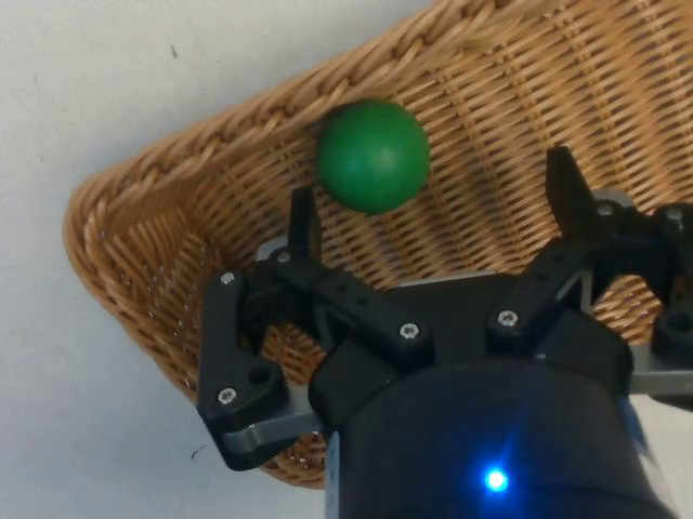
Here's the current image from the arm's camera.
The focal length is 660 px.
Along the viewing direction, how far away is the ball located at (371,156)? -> The ball located at (371,156) sits about 0.237 m away.
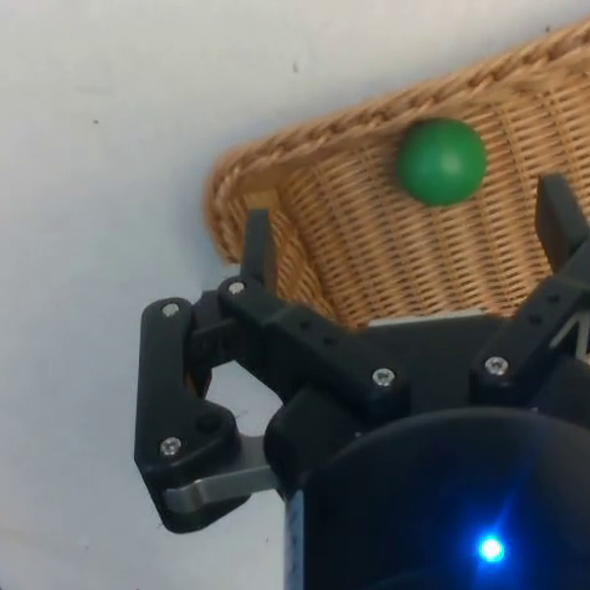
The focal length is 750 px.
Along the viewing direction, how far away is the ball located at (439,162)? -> The ball located at (439,162) sits about 0.360 m away.
